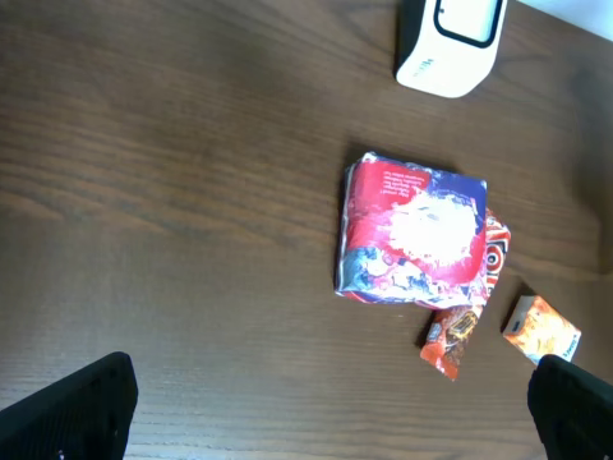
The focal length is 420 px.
Prompt: In gripper-forward terms, how far away is the red snack packet at 456,320 from the tips? A rough figure will do. Reply in plain English.
Response: Projected onto the approach axis, the distance from the fingertips to the red snack packet at 456,320 comes to 24cm.

Prompt: Where is the red snack packet at 456,320 left-right relative to the gripper fingers, and how far? A rough figure will do. Reply in plain English.
Response: The TCP must translate sideways to align with the red snack packet at 456,320, by 12cm right.

